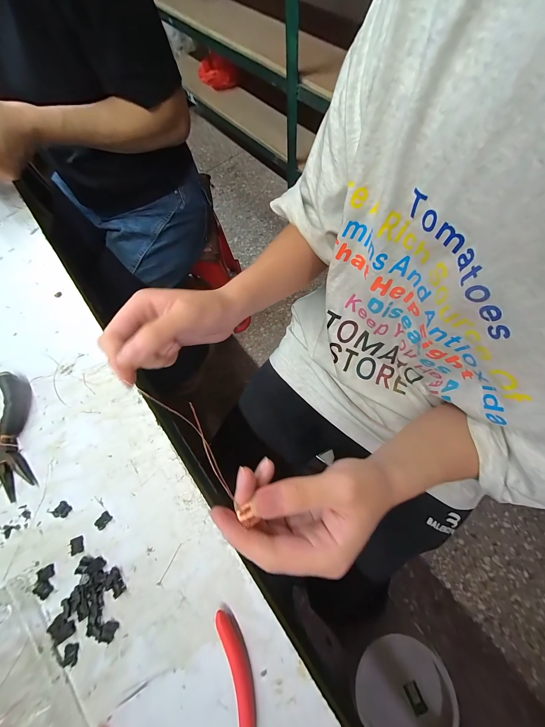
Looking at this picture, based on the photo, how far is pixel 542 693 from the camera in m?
0.655

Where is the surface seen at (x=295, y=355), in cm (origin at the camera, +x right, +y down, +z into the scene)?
(4.1, -1.5, 43.7)

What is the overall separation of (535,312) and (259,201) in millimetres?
1561

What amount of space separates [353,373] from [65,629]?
0.392 metres

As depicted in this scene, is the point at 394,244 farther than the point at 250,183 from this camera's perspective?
No

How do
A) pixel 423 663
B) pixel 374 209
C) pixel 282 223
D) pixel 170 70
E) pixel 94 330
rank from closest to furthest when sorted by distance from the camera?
pixel 374 209, pixel 94 330, pixel 170 70, pixel 423 663, pixel 282 223

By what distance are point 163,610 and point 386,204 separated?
38.9 centimetres

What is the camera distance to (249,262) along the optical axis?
1.268 meters

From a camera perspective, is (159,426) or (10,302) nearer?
(159,426)

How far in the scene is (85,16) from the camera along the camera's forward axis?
291 millimetres

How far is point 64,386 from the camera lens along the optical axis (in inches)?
10.71

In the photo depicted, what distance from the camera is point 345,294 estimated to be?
324 mm

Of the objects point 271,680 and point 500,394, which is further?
point 500,394

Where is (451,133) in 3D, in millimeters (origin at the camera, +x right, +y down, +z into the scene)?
(120, -154, 164)

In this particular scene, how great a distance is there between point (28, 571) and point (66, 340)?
0.226m

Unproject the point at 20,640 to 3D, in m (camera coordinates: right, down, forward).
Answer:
(-0.200, 0.219, 0.194)

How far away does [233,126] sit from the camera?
1228 mm

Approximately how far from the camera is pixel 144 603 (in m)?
0.200

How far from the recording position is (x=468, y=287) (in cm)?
18.7

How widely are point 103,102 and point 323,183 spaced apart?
38.7 cm

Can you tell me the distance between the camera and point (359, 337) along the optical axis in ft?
1.169

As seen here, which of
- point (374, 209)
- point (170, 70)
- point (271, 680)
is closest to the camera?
point (271, 680)

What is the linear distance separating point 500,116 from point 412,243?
0.313ft
